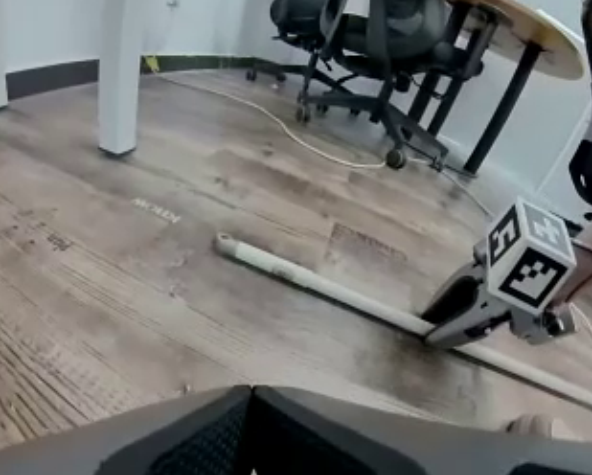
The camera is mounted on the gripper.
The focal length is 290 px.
Looking from the camera, how much further away is the spot at pixel column 386, row 146 than the spot at pixel column 374, row 67? -> Around 28.3 cm
From the camera, how far is the spot at pixel column 504, row 345? -> Around 40.7 cm
How far away does the spot at pixel column 150, row 175 sit from the point where this was shot? -> Around 45.3 cm
Could you check which is nearer to the camera, the spot at pixel column 474, row 140 or the spot at pixel column 20, row 127? -> The spot at pixel column 20, row 127
